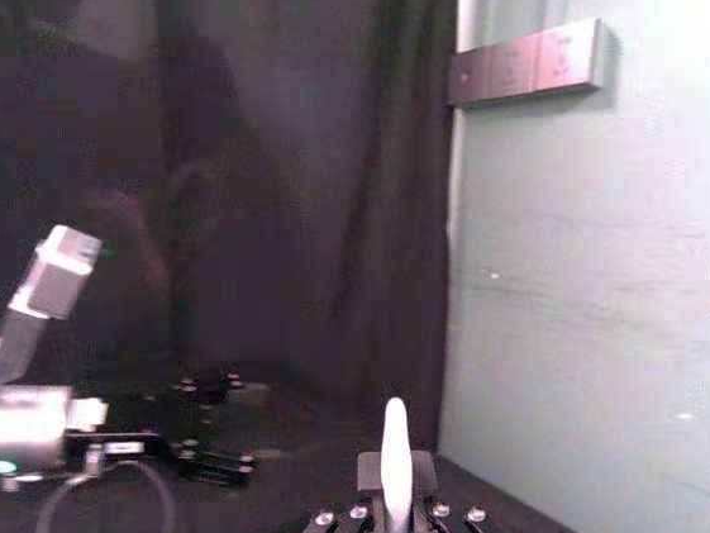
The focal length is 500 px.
[request] How far does the dark curtain at pixel (299,166) lie from the point of view of this shot?
[reply] Depth: 0.873 m.
[request] Please tell me the depth of the spot at (614,242) as seen from the camera.
[reply] Depth: 0.716 m.
[request] please estimate depth for the spot at (223,453)
[reply] Approximately 0.364 m.
[request] Hey, which is nearer the camera, the spot at (353,214) or the spot at (615,169)?
[reply] The spot at (615,169) is nearer the lens.
[request] Of the two, the spot at (467,176) and the spot at (676,313), which one is farther back?
[reply] The spot at (467,176) is the farther one.
